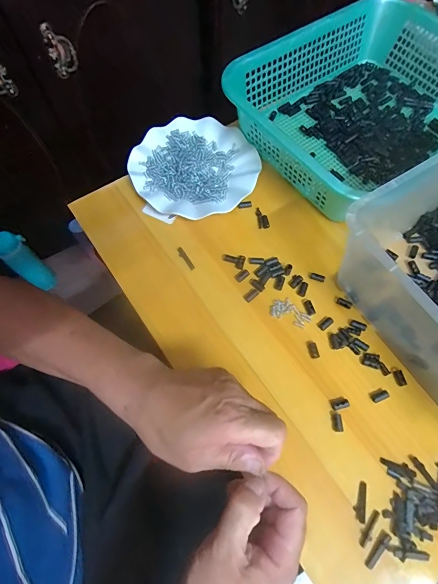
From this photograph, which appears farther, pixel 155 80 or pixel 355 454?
pixel 155 80

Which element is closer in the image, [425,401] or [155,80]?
[425,401]

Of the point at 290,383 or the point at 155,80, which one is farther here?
the point at 155,80

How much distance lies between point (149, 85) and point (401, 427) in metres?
0.775

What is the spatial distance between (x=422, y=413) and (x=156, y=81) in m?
0.772

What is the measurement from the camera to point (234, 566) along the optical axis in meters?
0.256

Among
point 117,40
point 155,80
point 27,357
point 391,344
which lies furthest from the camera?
point 155,80

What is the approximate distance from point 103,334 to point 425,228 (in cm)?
44.2

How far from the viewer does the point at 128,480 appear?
0.439 m

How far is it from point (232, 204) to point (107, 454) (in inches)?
14.36

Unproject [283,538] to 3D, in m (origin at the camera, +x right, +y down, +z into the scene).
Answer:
(0.050, 0.187, 0.271)

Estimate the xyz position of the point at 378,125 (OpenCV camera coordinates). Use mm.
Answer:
(260, -272, 539)

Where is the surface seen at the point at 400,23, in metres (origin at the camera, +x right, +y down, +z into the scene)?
(0.307, -0.454, 0.546)

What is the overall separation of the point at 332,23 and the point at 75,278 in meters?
0.837

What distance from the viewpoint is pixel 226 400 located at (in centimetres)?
27.9

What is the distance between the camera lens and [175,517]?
1.427ft

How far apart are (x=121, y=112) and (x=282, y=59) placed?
410mm

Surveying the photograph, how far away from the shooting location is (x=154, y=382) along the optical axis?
0.299 m

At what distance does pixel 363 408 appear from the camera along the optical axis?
0.391 metres

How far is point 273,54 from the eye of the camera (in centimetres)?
48.5

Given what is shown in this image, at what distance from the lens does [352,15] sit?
0.529 metres

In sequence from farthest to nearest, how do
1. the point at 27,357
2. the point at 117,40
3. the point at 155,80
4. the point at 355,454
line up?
1. the point at 155,80
2. the point at 117,40
3. the point at 355,454
4. the point at 27,357

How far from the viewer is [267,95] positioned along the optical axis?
1.760 ft
